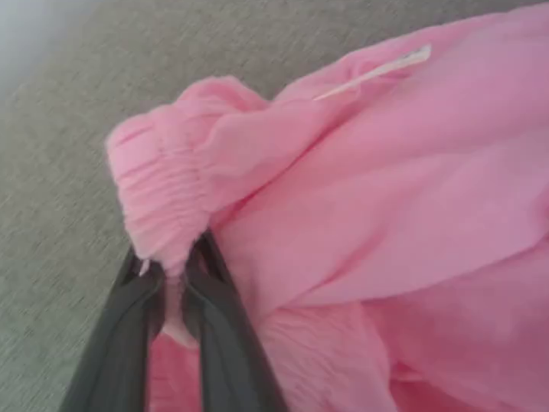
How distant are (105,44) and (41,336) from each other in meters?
0.148

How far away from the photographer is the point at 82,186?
0.160 metres

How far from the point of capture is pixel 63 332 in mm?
143

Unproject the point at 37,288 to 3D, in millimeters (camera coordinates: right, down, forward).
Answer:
(-100, 37, 147)

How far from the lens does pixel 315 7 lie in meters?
0.190

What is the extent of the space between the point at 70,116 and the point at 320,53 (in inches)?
4.99

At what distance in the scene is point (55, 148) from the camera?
0.540ft

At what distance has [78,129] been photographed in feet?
0.551

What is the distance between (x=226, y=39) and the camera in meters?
0.184

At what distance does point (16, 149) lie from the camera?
6.45 inches

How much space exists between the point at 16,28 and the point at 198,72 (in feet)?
0.569

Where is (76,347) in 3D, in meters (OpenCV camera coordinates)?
(-0.078, 0.057, 0.142)

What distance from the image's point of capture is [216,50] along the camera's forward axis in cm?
18.2

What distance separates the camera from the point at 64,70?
7.00 inches

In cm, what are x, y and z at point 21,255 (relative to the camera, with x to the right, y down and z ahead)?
(-11.1, 2.3, 15.0)

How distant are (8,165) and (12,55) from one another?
147mm

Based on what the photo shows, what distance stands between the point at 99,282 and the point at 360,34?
0.165 m
